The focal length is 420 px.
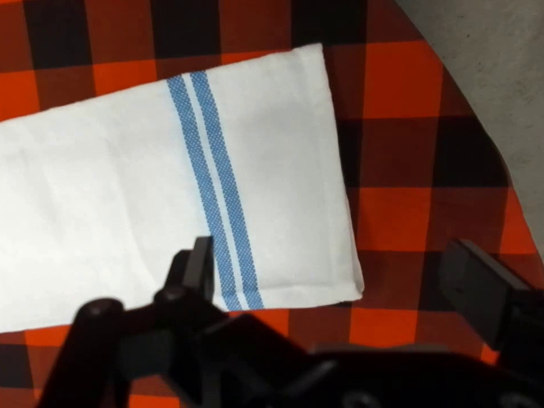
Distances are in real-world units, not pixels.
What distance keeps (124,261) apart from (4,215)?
92 millimetres

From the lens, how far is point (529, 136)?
0.877 m

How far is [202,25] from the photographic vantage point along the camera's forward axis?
23.7cm

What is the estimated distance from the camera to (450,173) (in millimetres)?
245

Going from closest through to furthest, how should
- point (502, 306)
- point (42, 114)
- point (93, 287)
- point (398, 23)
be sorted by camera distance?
point (502, 306), point (398, 23), point (42, 114), point (93, 287)

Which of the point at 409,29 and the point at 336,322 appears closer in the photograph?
the point at 409,29

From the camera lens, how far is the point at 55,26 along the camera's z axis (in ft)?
0.805

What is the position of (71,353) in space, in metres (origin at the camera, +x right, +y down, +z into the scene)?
(-0.044, 0.033, 0.090)

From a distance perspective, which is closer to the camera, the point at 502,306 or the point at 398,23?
the point at 502,306

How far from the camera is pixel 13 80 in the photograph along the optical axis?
10.14 inches

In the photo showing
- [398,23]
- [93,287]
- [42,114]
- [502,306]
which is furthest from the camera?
[93,287]

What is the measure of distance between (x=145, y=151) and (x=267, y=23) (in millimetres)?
106

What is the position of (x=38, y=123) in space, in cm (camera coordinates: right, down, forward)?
(-15.2, -5.2, 26.1)

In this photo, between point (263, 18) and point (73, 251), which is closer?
point (263, 18)

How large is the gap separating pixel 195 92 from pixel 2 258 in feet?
0.626

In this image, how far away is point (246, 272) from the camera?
275 millimetres

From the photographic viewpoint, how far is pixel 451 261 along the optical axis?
159 mm

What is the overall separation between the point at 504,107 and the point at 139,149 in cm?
83.3

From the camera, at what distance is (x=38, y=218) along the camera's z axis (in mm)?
280

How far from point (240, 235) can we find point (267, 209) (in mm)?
25

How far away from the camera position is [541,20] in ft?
2.678

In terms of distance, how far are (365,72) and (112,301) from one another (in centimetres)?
18.6

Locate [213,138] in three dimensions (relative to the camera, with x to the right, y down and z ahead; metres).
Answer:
(-0.036, -0.040, 0.251)
